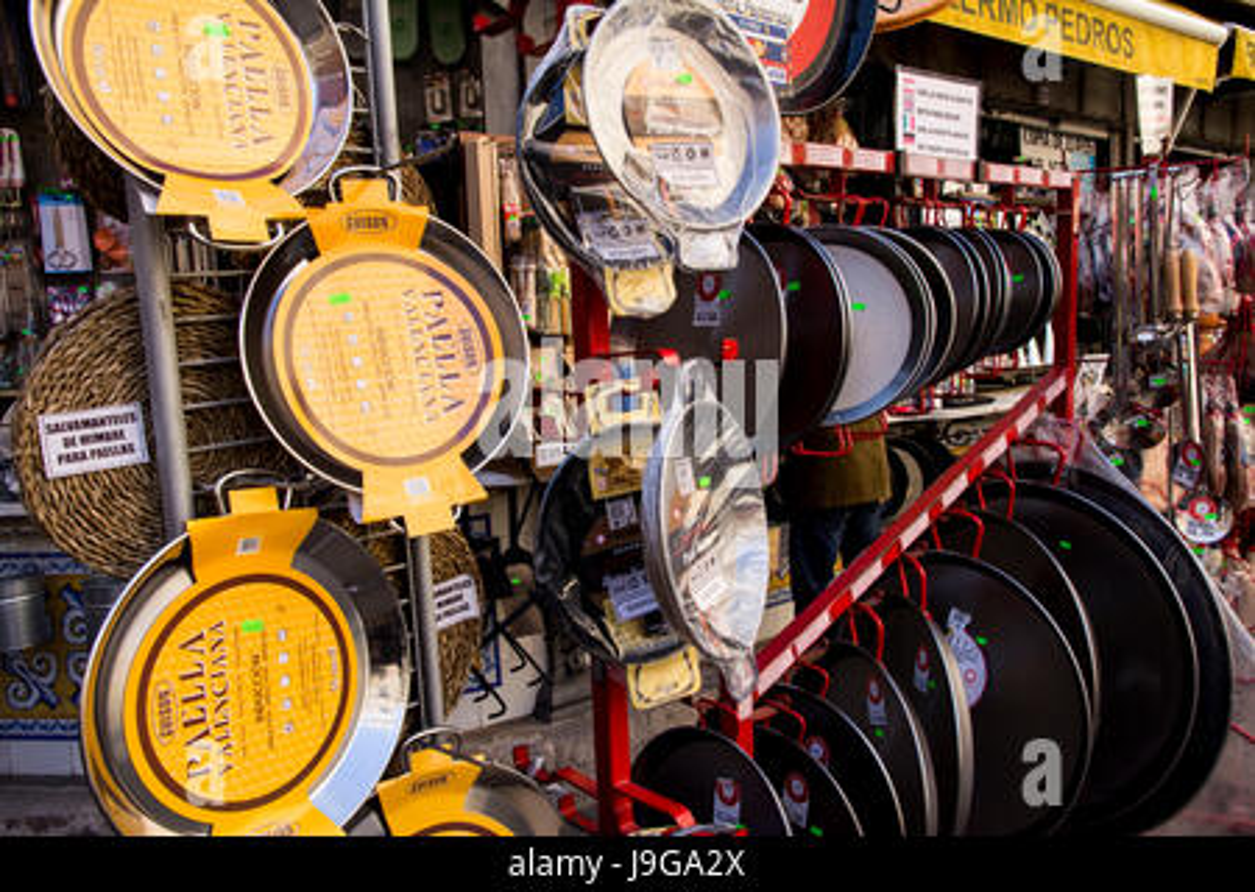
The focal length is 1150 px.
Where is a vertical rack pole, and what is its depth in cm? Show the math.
Pixel: (160, 360)
Edge pixels: (129, 174), (182, 533)
Apparent span = sqrt((182 - 129)^2 + (533 - 174)^2) = 363 px
True span: about 49.2 cm
Depth = focal length * true span / apparent span = 1150 * 49.2 / 363 = 155.9 cm
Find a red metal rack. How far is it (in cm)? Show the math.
Pixel: (893, 539)
Edge pixels: (598, 829), (1038, 171)
Apparent span = sqrt((1038 - 598)^2 + (829 - 171)^2) = 792 px
True span: about 145.0 cm
Depth = focal length * true span / apparent span = 1150 * 145.0 / 792 = 210.5 cm
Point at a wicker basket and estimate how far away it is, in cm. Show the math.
Pixel: (115, 380)
Edge pixels: (57, 544), (218, 294)
Apparent span = sqrt((218 - 57)^2 + (544 - 294)^2) = 297 px
True span: about 40.7 cm
Depth = focal length * true span / apparent span = 1150 * 40.7 / 297 = 157.6 cm
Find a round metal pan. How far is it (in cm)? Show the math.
Pixel: (1203, 642)
Edge pixels: (1128, 489), (1200, 787)
Apparent span = sqrt((1200 - 1128)^2 + (787 - 489)^2) = 307 px
True span: about 61.6 cm
Depth = focal length * true span / apparent span = 1150 * 61.6 / 307 = 230.7 cm
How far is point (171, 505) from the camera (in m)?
1.576
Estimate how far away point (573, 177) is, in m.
1.659
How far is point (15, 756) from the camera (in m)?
2.958
